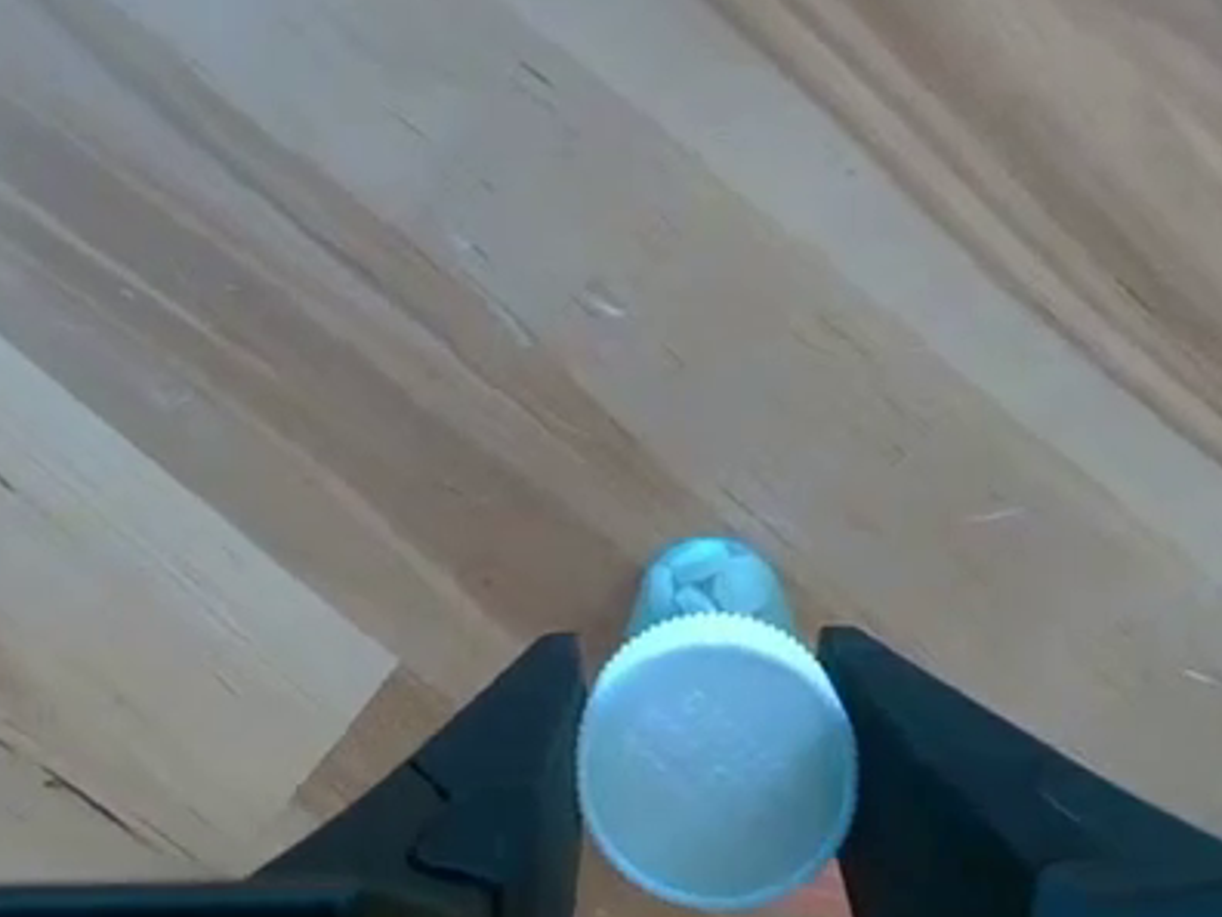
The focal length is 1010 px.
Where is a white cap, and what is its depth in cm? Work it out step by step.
Pixel: (720, 764)
Edge pixels: (717, 612), (717, 909)
Span in pixels = 909 - 612 = 297 px
Real span ~ 2.7 cm
Depth = focal length * real span / span in pixels = 1010 * 2.7 / 297 = 9.2 cm
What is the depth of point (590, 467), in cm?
15.2
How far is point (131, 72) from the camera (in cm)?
15.1
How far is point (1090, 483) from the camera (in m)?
0.143
